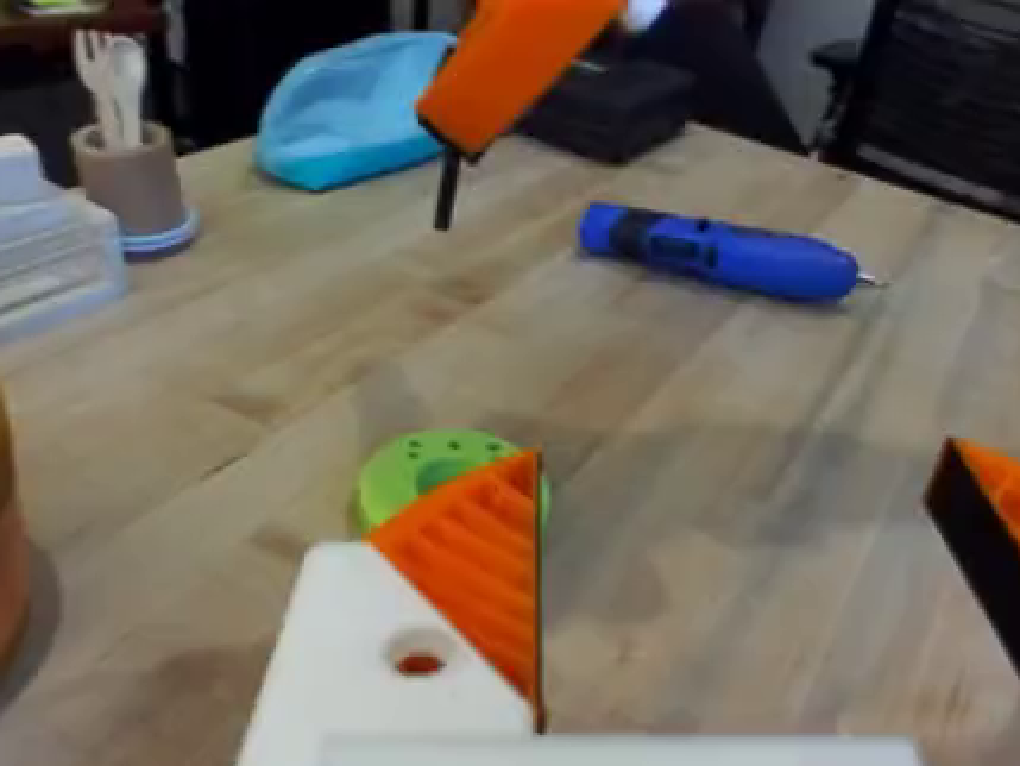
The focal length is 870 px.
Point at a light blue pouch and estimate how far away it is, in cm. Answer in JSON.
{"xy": [338, 132], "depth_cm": 68.8}
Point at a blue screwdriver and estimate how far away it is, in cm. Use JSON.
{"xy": [783, 265], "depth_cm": 61.3}
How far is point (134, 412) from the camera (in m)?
0.44
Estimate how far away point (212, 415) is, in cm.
44.8
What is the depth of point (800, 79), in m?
2.38
